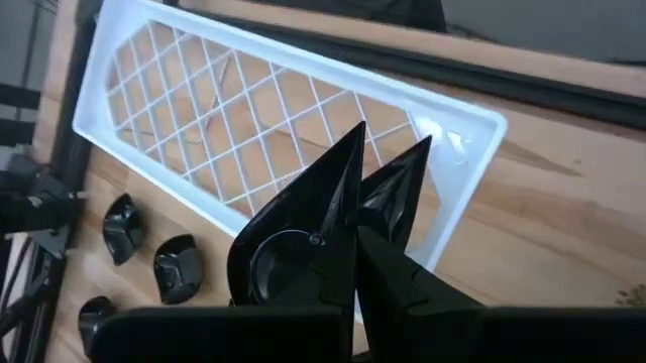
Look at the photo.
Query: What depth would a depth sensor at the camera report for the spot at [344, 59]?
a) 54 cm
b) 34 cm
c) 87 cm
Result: b)
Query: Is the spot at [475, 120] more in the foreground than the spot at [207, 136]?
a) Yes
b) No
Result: a)
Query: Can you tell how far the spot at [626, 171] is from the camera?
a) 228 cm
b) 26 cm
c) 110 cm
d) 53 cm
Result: b)
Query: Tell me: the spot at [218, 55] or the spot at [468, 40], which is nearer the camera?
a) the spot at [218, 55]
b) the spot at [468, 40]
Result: a)
